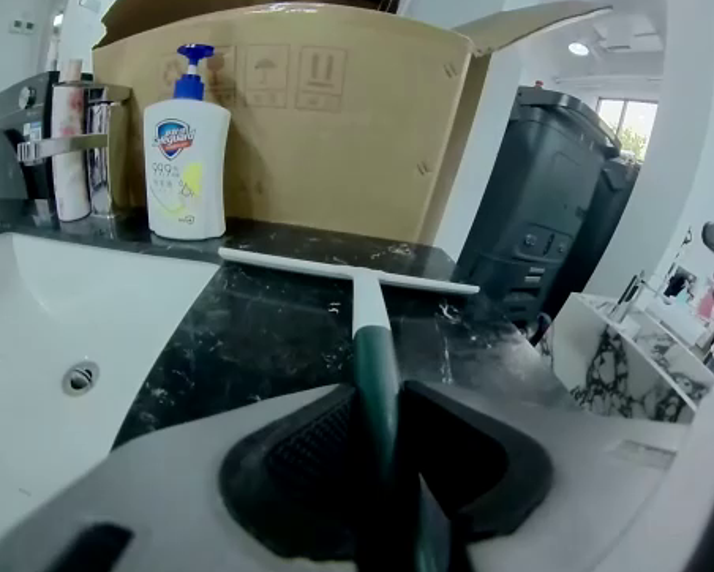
Is the point at 353,199 nearer to the point the photo was taken from than the squeegee located at 365,315? Return a boolean.
Answer:
false
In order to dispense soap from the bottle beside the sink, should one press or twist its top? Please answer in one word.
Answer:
Press
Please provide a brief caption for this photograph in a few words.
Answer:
Gripper wiping a dark washroom counter
Of the point at 330,280 and the point at 307,318, which one is farther from the camera?
Answer:
the point at 330,280
Distance of the point at 506,150 from the lens? Round it. Don't use digits.
Answer:
sixty-two centimetres
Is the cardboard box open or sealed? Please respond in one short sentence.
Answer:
The cardboard box is open, with a flap extended outward.
